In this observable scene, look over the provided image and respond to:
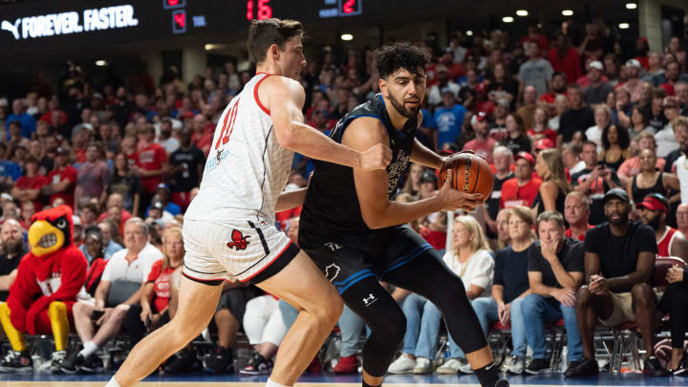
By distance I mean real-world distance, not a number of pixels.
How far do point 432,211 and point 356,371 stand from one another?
3581 millimetres

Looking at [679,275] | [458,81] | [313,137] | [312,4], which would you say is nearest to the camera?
[313,137]

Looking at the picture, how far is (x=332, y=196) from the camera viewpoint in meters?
4.38

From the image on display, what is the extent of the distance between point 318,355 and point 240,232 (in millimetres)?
4159

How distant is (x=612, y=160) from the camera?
902 centimetres

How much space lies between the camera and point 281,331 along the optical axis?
303 inches

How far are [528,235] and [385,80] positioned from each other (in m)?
3.59

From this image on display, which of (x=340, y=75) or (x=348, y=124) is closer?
(x=348, y=124)

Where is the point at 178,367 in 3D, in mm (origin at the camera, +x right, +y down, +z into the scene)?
(-1426, 1496, 7918)

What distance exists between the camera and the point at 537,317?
6.88 metres

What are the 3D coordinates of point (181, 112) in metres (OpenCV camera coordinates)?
(-2.60, -1.30, 14.70)

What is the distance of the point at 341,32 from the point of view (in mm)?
16125

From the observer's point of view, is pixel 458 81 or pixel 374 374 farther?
pixel 458 81

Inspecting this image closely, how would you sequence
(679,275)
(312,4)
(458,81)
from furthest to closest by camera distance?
(458,81) > (312,4) > (679,275)

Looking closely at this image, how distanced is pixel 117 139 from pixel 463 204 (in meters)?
10.9

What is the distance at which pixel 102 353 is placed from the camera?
860cm

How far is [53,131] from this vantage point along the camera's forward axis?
15320mm

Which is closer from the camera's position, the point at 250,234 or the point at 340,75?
the point at 250,234

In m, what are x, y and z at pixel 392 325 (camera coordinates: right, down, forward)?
(0.22, 0.60, 4.16)

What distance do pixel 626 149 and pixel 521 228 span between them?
7.23 feet

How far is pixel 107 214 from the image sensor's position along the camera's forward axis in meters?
10.9

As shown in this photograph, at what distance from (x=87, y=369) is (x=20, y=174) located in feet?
22.8

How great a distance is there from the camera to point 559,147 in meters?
9.86
